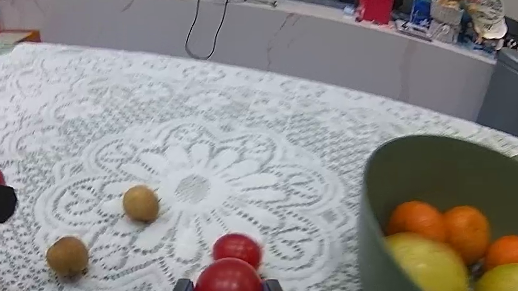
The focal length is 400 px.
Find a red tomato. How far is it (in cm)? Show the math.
Position in the image: (233, 245)
Edges: (214, 244), (261, 254)
Apparent size = sqrt((261 - 214)^2 + (254 - 244)^2) = 48 px
True size ≈ 3.1 cm
Depth = focal length * true size / apparent size = 400 * 3.1 / 48 = 25.8 cm
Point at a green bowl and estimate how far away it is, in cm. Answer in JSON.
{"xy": [447, 173], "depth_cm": 27.6}
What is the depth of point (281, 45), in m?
1.50
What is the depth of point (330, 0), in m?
1.58
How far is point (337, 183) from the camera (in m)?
0.35
